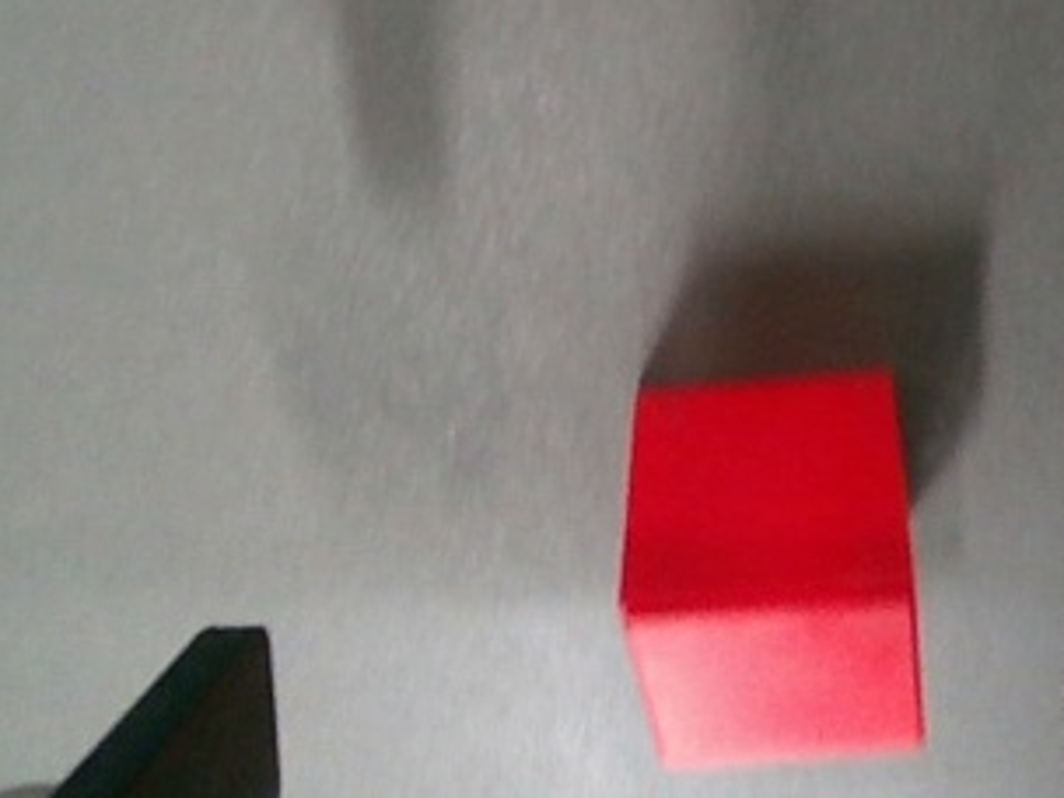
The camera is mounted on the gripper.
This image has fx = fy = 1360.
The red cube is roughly 1.4 in across.
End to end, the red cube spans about 1.9 in.
